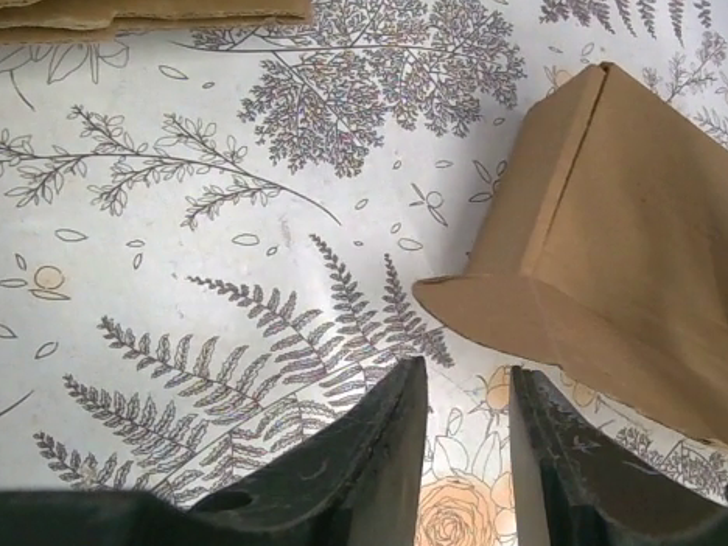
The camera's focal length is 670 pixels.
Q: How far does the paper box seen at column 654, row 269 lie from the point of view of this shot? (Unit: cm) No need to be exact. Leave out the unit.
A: 23
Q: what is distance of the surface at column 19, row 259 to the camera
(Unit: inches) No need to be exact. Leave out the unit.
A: 9
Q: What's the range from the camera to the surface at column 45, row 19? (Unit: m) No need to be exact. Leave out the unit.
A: 0.19
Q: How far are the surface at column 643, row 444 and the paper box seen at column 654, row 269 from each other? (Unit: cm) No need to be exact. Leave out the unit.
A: 9
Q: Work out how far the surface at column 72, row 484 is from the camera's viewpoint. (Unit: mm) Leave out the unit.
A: 212
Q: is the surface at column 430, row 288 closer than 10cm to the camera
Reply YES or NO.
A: NO
